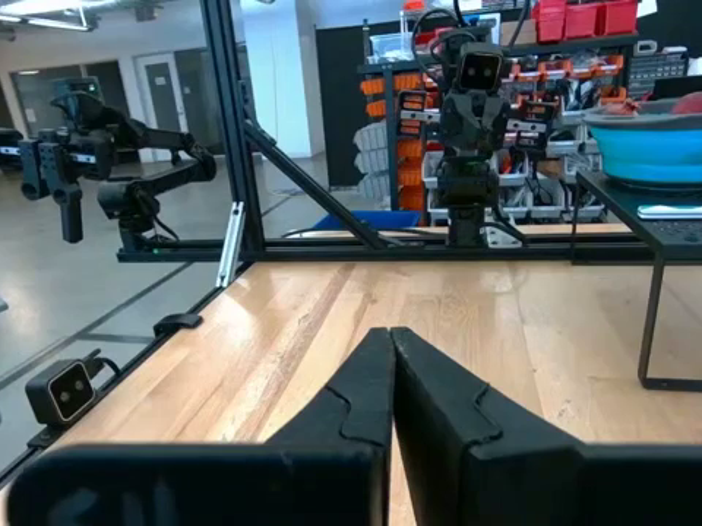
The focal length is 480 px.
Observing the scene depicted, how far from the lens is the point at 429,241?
79.4 centimetres

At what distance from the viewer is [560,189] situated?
2204mm

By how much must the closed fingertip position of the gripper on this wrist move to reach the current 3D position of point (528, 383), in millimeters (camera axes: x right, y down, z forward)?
(157, 93, 329)

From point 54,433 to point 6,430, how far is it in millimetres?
1735

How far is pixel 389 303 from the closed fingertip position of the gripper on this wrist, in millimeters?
516

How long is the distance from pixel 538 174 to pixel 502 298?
5.971 ft

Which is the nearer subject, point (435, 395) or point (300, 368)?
point (435, 395)

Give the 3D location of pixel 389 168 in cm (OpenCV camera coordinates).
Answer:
(22.2, -54.4, 272.5)

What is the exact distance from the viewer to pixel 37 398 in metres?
0.408

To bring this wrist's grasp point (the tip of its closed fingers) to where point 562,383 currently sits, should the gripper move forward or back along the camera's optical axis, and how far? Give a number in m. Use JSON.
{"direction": "forward", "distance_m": 0.323}

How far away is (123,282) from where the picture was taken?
10.220 ft

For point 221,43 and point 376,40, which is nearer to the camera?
point 221,43

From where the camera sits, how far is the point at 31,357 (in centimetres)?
224.6

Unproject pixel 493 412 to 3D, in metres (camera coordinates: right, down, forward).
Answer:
(0.020, 0.021, 0.065)

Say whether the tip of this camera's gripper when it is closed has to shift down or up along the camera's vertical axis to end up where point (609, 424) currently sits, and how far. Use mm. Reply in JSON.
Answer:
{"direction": "down", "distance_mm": 111}

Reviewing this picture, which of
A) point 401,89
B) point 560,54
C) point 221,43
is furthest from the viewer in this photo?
point 401,89

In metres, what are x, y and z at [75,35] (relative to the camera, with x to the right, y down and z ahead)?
(-2.786, -2.296, 4.646)

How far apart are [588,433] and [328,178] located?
4445 mm

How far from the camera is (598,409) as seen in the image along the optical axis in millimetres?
395

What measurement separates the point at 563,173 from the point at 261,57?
389.8 centimetres

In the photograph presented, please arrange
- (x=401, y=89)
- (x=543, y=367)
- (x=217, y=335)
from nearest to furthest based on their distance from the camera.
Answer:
(x=543, y=367)
(x=217, y=335)
(x=401, y=89)

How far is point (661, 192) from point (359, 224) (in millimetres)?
413

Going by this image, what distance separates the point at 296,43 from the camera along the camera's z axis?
4844 mm

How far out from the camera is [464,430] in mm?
61

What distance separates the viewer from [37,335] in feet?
8.078

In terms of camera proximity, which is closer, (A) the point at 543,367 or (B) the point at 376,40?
(A) the point at 543,367

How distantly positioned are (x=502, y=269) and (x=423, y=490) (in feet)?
2.147
